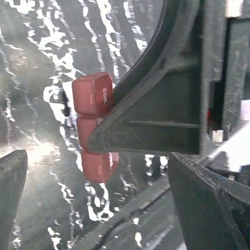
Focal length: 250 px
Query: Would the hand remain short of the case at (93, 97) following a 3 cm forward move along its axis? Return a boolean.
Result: true
